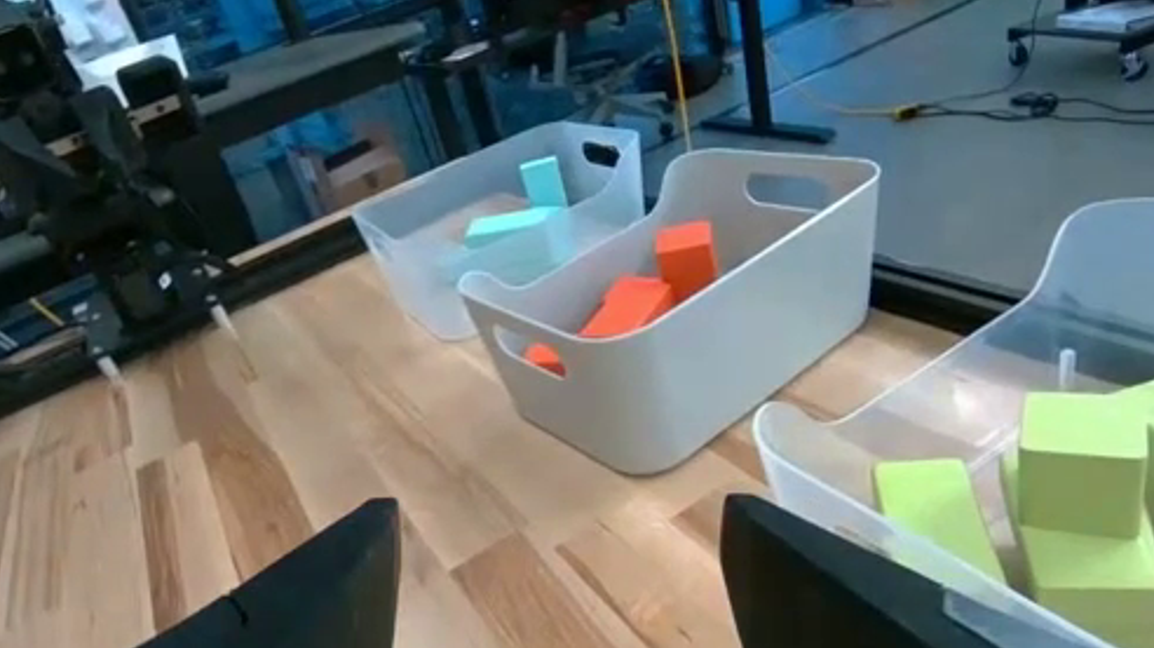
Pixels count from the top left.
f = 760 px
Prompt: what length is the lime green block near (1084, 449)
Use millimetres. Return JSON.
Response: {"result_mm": 42}

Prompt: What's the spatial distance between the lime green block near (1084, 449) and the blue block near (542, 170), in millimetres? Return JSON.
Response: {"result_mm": 463}

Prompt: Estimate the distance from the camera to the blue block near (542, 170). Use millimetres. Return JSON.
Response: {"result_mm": 613}

